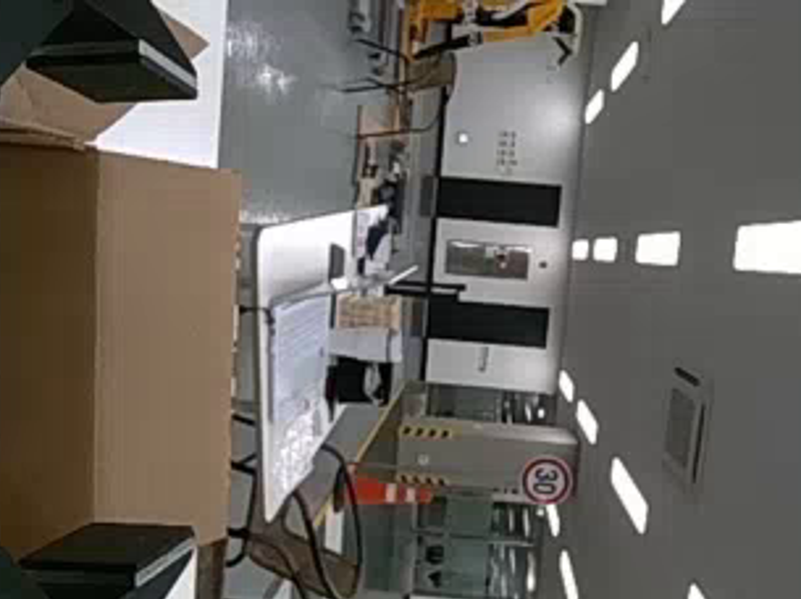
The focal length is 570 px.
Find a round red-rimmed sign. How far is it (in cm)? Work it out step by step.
Location: (547, 476)
Edges: (523, 480), (571, 480)
Span in the image = 571 - 523 = 48 px
Physical span ≈ 41.9 cm
Depth = focal length · physical span / span in the image = 570 · 41.9 / 48 = 497.6 cm
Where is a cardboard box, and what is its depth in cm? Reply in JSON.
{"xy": [119, 224], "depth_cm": 27.0}
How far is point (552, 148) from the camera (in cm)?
1012.6
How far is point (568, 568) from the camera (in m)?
8.211
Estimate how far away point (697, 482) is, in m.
3.959
